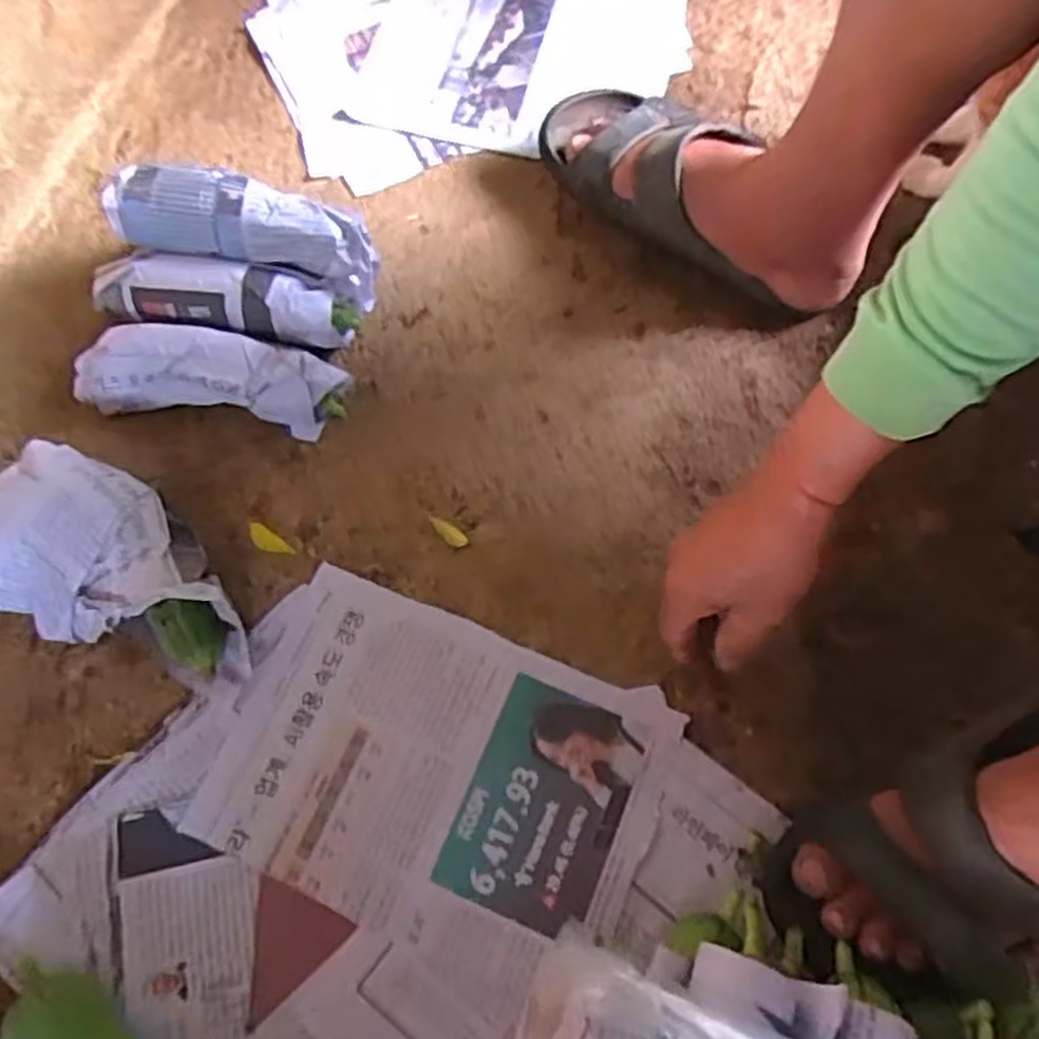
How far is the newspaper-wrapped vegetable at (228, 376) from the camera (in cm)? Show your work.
Edges: (76, 358), (341, 394)
True span ≈ 19.7 cm
Apparent span = sqrt((341 - 76)^2 + (394 - 358)^2) = 267 px
Focal length ≈ 830 px
Depth = focal length * true span / apparent span = 830 * 19.7 / 267 = 61.2 cm
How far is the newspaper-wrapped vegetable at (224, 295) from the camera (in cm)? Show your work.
Edges: (92, 278), (358, 319)
True span ≈ 20.1 cm
Apparent span = sqrt((358 - 92)^2 + (319 - 278)^2) = 269 px
Depth = focal length * true span / apparent span = 830 * 20.1 / 269 = 62.0 cm
